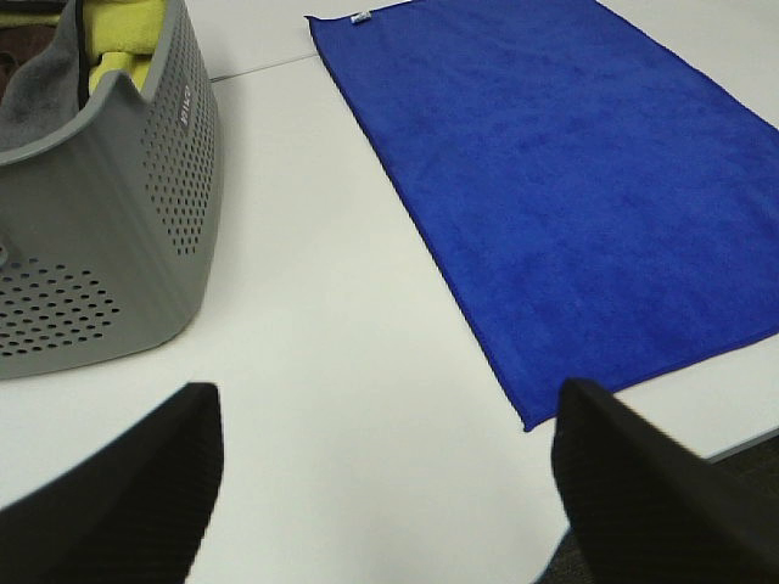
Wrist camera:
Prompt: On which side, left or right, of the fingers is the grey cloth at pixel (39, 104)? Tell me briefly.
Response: That's left.

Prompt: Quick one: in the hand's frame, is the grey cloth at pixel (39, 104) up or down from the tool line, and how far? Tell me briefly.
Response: Approximately 24 millimetres up.

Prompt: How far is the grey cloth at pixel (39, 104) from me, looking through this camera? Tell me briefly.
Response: About 453 millimetres from the camera.

